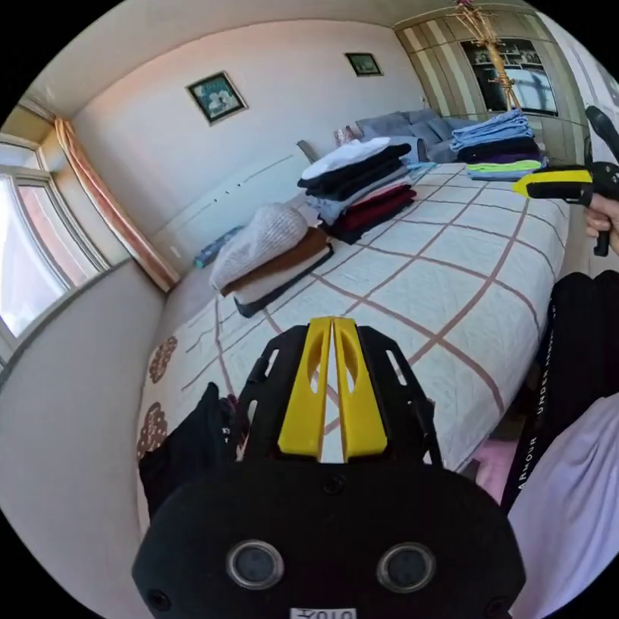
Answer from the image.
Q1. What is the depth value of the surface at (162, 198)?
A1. around 82.2 in

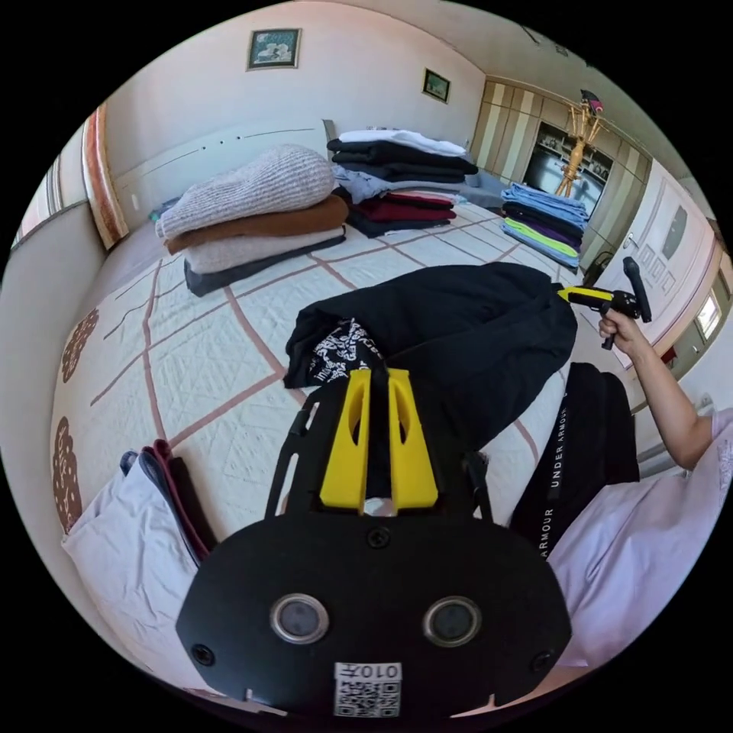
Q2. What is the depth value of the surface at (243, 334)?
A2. around 14.2 in

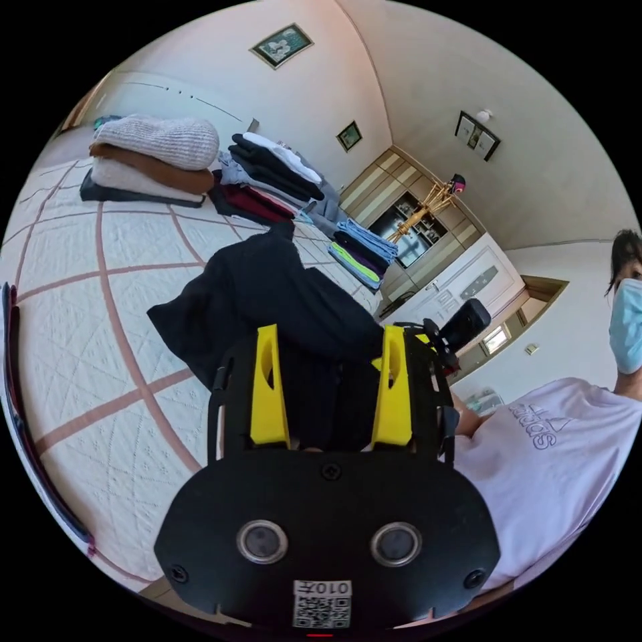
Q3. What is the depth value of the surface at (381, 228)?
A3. around 168.2 in

